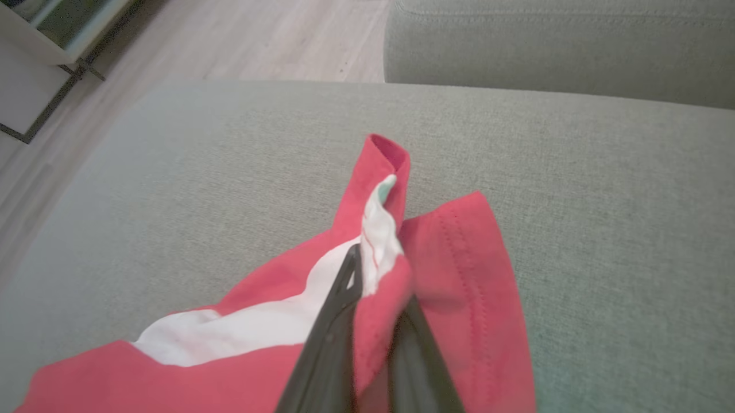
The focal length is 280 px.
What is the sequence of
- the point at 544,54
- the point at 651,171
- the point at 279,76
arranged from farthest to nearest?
the point at 279,76 → the point at 544,54 → the point at 651,171

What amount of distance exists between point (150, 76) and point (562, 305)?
187.2 centimetres

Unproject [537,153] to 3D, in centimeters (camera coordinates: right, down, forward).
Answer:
(11.0, -4.9, 18.1)

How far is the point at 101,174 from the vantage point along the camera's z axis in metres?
0.37

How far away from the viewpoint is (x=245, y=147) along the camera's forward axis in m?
0.28

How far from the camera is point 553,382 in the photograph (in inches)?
4.99

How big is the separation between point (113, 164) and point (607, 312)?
0.53 metres

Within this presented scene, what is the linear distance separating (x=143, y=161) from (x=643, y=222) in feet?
1.54

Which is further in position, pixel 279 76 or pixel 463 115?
pixel 279 76

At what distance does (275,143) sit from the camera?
0.27m

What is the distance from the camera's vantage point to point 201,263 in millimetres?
229

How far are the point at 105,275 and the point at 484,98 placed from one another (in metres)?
0.38

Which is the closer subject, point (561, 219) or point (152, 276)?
point (561, 219)

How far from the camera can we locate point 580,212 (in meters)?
0.16

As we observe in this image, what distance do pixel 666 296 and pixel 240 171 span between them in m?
0.30

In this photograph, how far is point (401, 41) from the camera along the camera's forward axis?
0.40m

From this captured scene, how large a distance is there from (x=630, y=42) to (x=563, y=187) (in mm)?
245

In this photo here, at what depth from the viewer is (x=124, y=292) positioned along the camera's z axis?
250 millimetres

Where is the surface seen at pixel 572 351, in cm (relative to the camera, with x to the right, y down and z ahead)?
(9.6, 5.7, 12.9)

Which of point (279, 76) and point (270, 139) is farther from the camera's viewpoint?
point (279, 76)

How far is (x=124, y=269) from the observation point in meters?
0.26

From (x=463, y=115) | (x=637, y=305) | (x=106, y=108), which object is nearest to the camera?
(x=637, y=305)

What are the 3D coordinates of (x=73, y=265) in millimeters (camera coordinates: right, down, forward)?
(-329, 40, 303)
